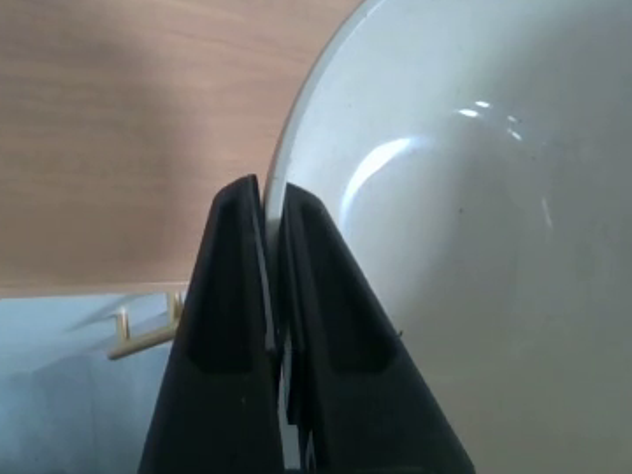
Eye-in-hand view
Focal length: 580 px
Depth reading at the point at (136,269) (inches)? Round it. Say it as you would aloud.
eight inches
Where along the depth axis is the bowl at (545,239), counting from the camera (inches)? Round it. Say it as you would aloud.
seven inches
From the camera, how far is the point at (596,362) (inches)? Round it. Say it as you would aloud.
six inches
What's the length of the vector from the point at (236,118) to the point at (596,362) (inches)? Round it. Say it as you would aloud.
seven inches
